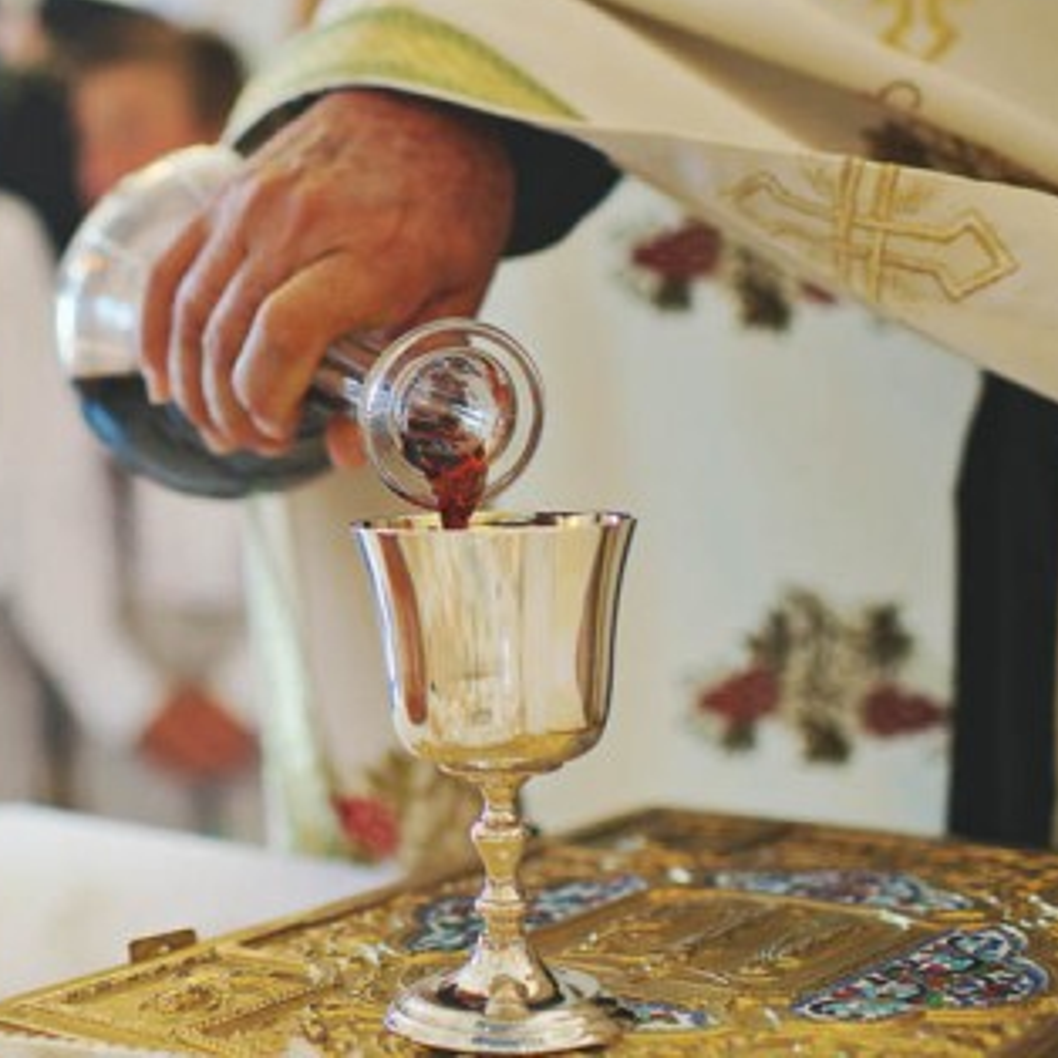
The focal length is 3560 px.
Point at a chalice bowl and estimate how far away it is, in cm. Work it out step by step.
Location: (503, 729)
Edges: (496, 513), (503, 1052)
Size in pixels = √((503 - 496)² + (1052 - 513)²) = 539 px
Actual size ≈ 17.8 cm
Distance = focal length × actual size / size in pixels = 3560 × 17.8 / 539 = 117.6 cm
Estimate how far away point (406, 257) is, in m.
1.481
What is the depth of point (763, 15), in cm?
153.6
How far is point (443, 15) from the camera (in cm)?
155.4
